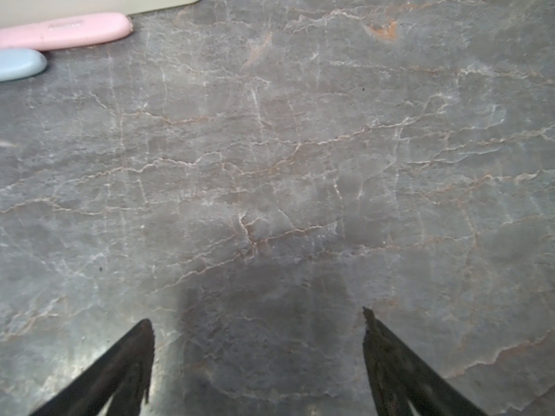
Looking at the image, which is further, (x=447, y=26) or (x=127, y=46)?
(x=447, y=26)

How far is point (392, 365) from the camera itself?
0.081 m

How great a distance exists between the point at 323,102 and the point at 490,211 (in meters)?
0.106

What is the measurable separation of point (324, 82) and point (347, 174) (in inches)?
2.05

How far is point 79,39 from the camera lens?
0.117 m

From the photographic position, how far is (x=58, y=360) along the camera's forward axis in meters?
0.101

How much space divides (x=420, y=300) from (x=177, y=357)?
0.401ft

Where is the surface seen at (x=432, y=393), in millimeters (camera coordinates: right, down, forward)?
(40, 45, 66)

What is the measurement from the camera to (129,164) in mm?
117

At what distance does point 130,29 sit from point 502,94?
219mm

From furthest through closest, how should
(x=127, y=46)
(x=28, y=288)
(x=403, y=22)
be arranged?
(x=403, y=22) > (x=127, y=46) > (x=28, y=288)

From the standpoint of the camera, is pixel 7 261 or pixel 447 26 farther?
pixel 447 26

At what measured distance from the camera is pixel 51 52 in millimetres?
120

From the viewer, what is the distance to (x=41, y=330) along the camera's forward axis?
0.334 ft

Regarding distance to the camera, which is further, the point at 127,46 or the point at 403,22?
the point at 403,22

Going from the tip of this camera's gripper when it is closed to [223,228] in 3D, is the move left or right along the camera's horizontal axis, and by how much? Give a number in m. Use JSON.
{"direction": "left", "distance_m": 0.020}

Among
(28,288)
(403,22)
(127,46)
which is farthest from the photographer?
(403,22)

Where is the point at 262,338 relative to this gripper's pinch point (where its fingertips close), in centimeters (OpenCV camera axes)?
(0.0, 1.0, 1.7)

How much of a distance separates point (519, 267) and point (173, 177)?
0.611 ft

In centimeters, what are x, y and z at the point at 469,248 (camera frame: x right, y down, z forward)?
(10.0, 1.9, 13.2)

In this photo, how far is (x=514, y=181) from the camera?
0.141 m

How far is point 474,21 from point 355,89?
0.300 feet

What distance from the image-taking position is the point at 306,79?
13.5cm

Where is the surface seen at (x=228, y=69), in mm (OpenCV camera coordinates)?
(-29, -74, 131)

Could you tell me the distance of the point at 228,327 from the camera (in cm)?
11.2

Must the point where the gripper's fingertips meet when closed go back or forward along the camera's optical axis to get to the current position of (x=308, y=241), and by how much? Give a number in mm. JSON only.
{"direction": "forward", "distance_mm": 27}

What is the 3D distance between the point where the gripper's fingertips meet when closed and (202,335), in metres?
0.033
